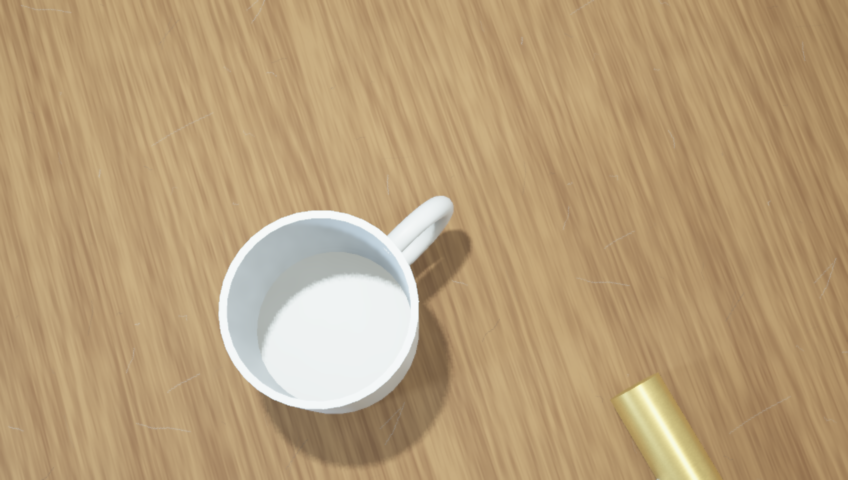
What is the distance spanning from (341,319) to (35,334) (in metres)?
0.153

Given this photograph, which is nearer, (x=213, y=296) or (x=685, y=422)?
(x=685, y=422)

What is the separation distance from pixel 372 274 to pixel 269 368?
0.069m

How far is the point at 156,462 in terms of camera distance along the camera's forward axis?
19.97 inches

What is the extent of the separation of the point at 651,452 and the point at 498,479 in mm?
75

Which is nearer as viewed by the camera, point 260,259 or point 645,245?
point 260,259

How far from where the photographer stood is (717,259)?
52.7 centimetres

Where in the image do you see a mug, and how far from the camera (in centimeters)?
(327, 306), 51.8 centimeters

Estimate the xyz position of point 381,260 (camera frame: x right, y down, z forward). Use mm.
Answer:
(-20, 10, 500)

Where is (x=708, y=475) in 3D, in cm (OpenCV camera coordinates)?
(13.2, 10.9, 48.2)

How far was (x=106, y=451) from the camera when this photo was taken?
508 millimetres

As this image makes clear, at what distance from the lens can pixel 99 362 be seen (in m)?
0.516

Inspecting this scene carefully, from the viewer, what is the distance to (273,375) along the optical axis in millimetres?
511

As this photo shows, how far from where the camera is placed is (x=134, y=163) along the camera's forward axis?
0.535 meters

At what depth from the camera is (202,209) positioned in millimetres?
531

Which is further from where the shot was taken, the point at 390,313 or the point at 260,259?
the point at 390,313

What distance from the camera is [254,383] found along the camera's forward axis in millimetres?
429

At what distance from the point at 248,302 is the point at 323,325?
0.154 feet
